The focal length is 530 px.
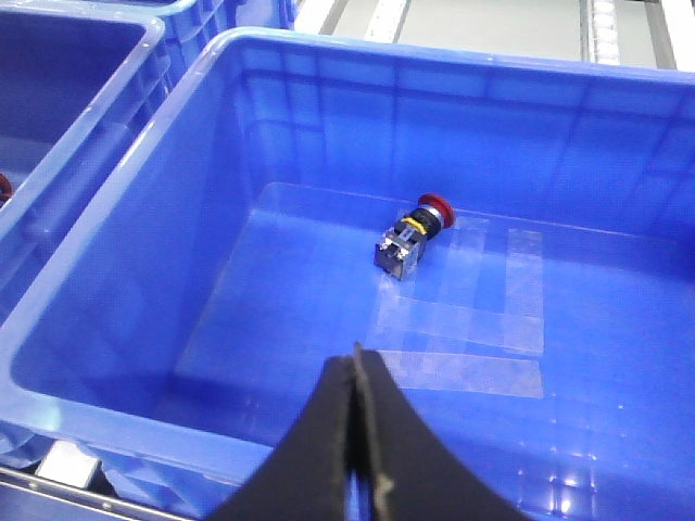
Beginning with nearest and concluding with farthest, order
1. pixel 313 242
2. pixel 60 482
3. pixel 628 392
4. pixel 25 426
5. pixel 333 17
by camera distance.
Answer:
1. pixel 25 426
2. pixel 60 482
3. pixel 628 392
4. pixel 313 242
5. pixel 333 17

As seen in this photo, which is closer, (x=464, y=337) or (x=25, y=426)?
(x=25, y=426)

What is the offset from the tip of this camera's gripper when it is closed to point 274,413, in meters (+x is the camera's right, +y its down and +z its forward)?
(-0.054, 0.090, 0.278)

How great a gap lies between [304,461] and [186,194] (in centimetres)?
33.8

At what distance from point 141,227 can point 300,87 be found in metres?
0.184

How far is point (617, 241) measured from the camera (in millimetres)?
483

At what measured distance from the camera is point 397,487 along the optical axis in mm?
67

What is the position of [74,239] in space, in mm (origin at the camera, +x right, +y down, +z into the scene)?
(-147, -5, 294)

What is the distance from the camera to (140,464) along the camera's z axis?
0.807 feet

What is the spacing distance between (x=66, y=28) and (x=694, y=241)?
0.566 m

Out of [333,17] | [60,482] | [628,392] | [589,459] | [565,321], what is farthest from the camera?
[333,17]

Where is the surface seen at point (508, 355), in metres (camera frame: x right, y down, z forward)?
(0.129, 0.084, 0.420)

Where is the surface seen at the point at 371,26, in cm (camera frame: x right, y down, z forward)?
(3.9, -31.2, 75.7)

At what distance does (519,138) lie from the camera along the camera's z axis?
432 mm

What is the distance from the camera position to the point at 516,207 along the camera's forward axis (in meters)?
0.491

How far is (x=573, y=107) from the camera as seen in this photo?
1.313 feet

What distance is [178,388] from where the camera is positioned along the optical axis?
40.4cm

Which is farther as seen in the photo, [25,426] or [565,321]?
[565,321]

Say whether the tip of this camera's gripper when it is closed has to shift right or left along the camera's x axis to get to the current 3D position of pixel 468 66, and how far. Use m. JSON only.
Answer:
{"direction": "right", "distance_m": 0.088}

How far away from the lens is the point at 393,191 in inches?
20.20

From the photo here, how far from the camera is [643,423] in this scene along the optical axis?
1.248ft

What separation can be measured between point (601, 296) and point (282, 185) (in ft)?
1.008

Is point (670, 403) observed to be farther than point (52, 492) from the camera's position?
Yes

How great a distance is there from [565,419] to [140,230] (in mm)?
320

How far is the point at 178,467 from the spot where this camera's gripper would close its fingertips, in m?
0.138

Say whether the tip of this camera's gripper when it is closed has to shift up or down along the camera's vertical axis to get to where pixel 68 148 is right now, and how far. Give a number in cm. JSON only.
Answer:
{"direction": "up", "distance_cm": 9.5}

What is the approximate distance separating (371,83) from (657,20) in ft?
1.829
